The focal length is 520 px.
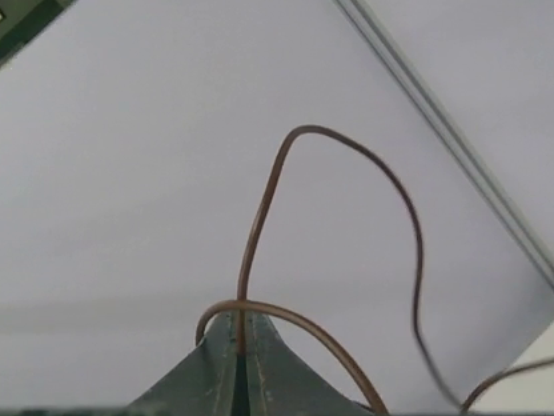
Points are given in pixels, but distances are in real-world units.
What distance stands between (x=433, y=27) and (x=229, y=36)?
30.0 cm

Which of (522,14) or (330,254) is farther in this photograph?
(330,254)

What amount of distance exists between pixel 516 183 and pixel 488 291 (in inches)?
8.46

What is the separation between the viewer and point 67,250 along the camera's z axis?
0.78m

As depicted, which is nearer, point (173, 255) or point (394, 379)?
point (173, 255)

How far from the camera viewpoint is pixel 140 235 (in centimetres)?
80.3

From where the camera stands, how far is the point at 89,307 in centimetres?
79.1

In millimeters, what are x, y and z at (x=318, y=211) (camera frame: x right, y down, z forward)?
(69, 7, 880)

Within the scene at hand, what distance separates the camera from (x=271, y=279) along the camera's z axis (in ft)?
2.85

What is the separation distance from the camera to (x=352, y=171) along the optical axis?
2.920 ft

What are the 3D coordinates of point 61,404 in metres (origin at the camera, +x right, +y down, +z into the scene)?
(-0.345, 0.315, 0.792)

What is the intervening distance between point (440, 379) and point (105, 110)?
0.76 metres

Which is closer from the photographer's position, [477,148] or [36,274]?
[36,274]

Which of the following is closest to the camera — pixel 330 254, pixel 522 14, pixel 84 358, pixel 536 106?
pixel 522 14

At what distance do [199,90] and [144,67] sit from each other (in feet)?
0.29

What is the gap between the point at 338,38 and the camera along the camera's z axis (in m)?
0.86

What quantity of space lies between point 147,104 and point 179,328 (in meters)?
0.36

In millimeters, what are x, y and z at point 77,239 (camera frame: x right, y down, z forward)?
(-305, 48, 778)

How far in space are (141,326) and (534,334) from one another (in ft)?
2.39

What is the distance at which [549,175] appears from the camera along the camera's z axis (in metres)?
0.81

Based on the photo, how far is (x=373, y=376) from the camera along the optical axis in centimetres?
93.7

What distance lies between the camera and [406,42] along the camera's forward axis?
0.85m

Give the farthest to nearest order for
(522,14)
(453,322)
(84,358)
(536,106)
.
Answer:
1. (453,322)
2. (84,358)
3. (536,106)
4. (522,14)
